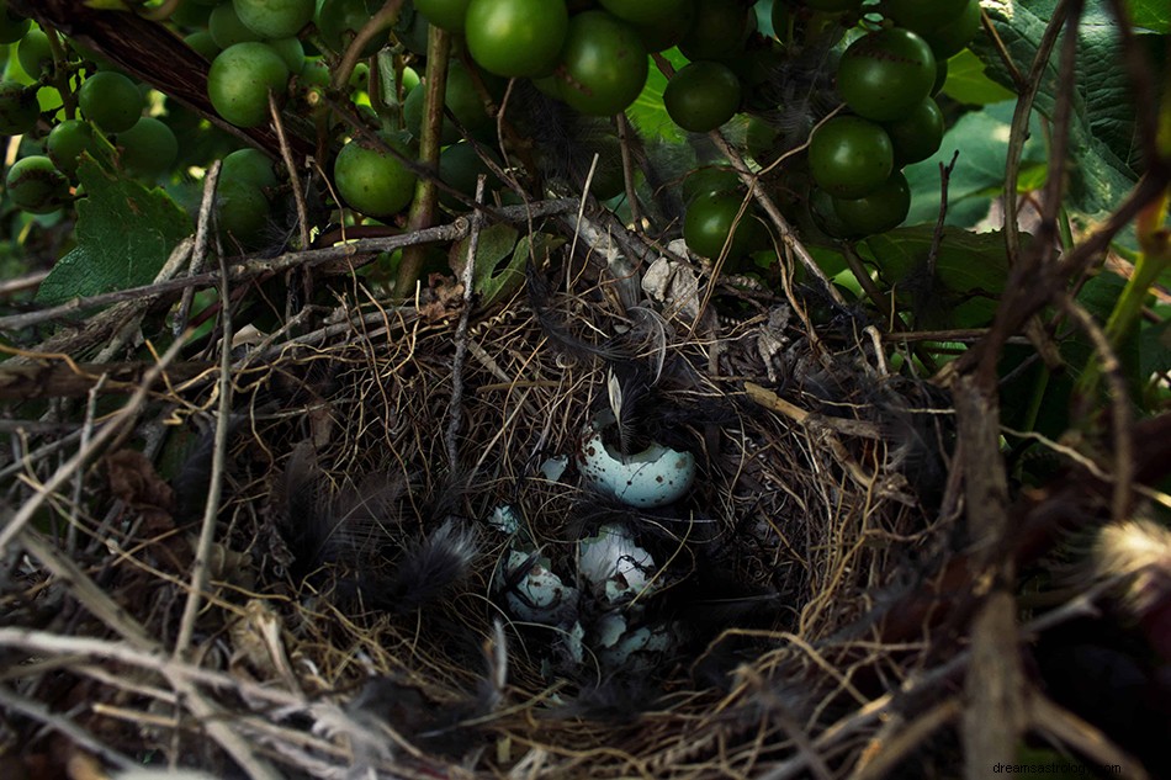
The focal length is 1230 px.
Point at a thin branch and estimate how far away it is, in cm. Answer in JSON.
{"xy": [216, 475], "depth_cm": 17.5}
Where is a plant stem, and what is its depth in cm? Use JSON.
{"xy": [427, 159], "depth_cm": 20.6}
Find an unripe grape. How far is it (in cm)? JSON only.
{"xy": [886, 74], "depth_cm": 17.8}
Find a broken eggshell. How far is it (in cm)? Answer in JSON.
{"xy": [634, 470], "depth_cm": 21.9}
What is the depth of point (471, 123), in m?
0.21
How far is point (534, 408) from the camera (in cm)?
22.8
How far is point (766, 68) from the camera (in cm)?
19.8
